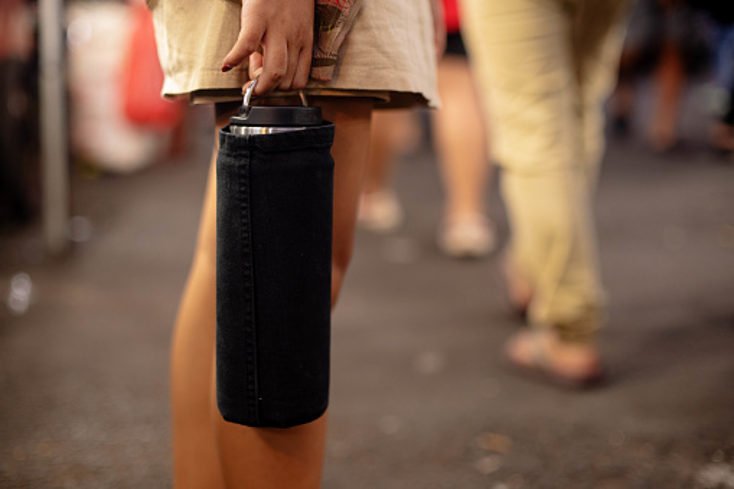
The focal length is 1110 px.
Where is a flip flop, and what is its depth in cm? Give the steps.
Location: (547, 367)
Opposite edges: (505, 346), (600, 385)
Size in pixels = √((600 − 505)² + (385 − 346)²) = 103 px
Physical size ≈ 19.0 cm
Distance = focal length × physical size ÷ size in pixels = 1110 × 19.0 ÷ 103 = 204.8 cm
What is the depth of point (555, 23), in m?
1.852
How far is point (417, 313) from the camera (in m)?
2.425
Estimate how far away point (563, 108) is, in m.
1.890
